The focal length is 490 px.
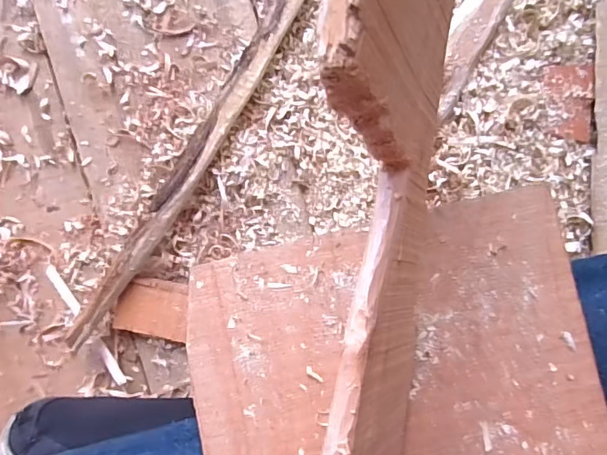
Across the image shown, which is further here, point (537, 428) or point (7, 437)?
point (7, 437)

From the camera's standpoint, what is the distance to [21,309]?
47.1cm

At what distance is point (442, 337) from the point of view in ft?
0.77

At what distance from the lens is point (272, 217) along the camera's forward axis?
0.43 metres

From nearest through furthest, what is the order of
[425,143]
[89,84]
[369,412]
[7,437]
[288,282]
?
1. [369,412]
2. [425,143]
3. [288,282]
4. [7,437]
5. [89,84]

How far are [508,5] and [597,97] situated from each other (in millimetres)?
105

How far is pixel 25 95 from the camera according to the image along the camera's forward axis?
0.47 metres

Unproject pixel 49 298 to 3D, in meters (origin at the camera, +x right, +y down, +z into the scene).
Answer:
(-0.217, 0.063, 0.470)

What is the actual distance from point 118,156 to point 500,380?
363 millimetres

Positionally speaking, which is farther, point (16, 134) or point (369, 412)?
point (16, 134)

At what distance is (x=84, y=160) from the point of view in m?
0.46

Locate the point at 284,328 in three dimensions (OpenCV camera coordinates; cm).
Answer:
(-0.8, 5.2, 25.3)

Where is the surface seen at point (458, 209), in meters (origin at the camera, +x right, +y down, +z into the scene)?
(0.079, -0.009, 0.238)

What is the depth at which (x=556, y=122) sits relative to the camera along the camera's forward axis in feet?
1.23

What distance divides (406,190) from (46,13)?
1.307ft

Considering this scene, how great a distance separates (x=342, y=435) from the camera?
6.69 inches

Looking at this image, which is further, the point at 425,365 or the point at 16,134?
the point at 16,134

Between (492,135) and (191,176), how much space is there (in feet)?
0.82

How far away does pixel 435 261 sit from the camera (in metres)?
0.24

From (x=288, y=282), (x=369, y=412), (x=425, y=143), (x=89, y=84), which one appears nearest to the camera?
(x=369, y=412)

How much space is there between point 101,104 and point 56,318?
19.1 cm

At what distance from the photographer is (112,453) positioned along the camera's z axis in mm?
308

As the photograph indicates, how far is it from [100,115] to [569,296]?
15.67 inches
